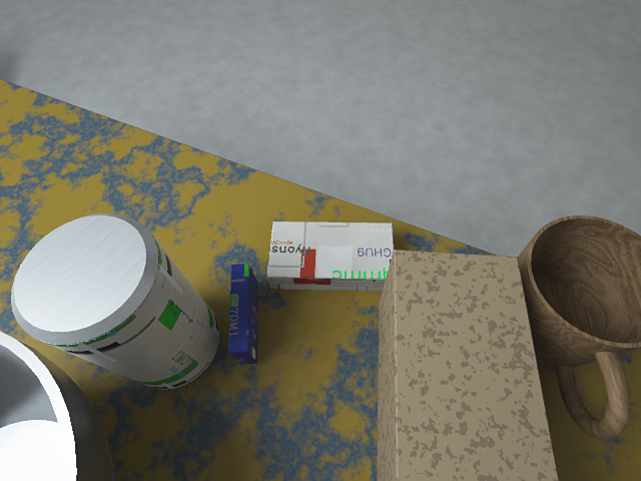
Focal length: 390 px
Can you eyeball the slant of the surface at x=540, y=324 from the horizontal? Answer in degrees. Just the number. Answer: 88
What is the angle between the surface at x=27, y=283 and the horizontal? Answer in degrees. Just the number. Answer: 0
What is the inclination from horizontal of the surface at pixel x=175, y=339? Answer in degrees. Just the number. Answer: 90
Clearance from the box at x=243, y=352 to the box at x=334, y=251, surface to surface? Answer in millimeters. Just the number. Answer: 10
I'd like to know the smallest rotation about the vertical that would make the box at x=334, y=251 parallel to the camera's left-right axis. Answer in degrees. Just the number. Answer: 2
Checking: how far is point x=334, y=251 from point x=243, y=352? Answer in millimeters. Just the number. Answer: 96
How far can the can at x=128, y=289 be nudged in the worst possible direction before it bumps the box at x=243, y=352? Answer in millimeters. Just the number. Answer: 14
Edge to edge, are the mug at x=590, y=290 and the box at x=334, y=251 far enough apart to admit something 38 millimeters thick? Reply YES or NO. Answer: YES.
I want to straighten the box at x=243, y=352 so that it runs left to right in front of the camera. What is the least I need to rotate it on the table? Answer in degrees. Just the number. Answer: 85
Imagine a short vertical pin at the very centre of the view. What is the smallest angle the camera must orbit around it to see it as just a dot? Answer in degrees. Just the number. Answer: 30
